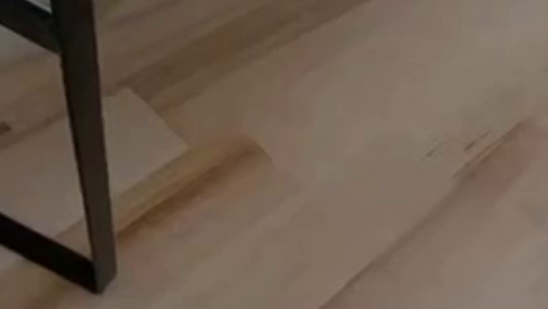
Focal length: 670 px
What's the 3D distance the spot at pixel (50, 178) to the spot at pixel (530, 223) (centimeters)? 22.5
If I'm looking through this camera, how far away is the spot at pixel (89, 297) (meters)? 0.276
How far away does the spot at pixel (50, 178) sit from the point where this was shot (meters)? 0.301
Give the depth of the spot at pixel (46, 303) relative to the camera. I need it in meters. 0.272
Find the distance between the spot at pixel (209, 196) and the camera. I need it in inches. 12.1
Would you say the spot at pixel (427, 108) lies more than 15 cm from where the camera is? Yes
